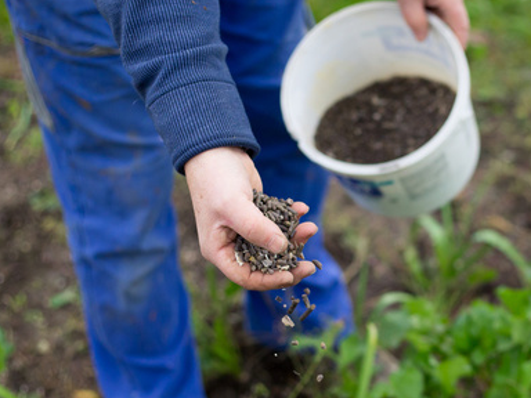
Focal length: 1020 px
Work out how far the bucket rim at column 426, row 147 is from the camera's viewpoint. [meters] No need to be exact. ~1.11 m
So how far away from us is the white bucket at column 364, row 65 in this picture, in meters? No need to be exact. ~1.26 m
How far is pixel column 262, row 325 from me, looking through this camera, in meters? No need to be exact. ~1.41 m
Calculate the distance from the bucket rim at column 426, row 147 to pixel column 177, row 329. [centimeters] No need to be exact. ~37 cm
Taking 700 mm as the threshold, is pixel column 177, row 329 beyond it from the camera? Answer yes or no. Yes
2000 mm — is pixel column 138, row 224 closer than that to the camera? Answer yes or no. Yes
